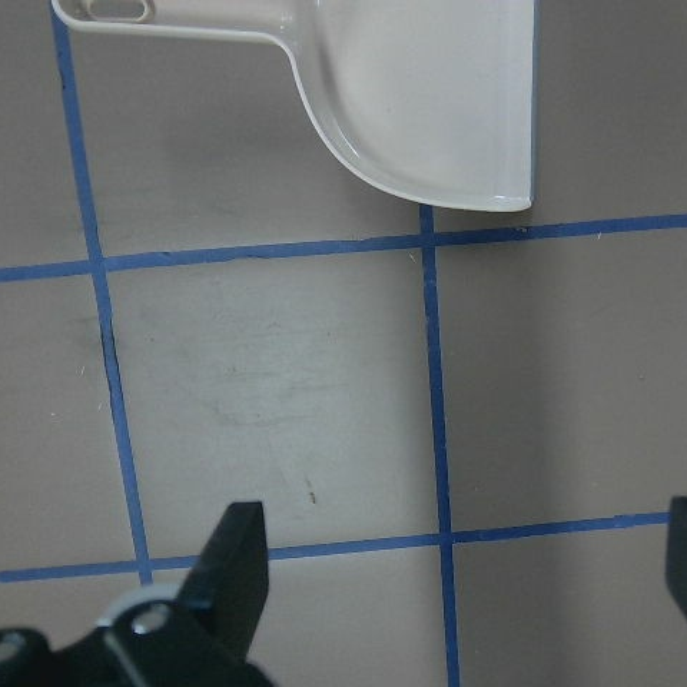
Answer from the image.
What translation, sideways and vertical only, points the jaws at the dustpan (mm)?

left 20 / up 149

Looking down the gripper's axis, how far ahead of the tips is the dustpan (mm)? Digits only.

341

